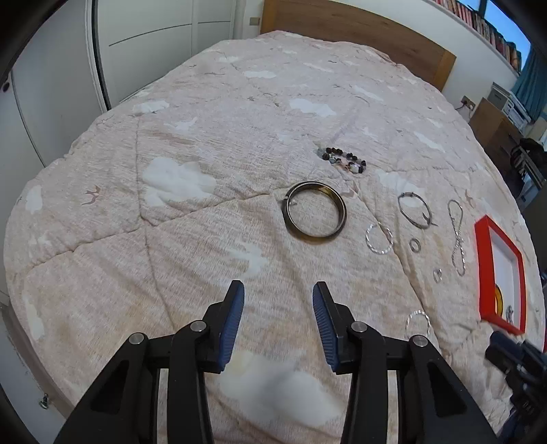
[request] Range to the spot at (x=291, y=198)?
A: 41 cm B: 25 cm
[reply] B
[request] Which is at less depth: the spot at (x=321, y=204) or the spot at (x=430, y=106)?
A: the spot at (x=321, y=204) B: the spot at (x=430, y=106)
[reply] A
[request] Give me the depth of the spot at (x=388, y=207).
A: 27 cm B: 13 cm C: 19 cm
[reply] A
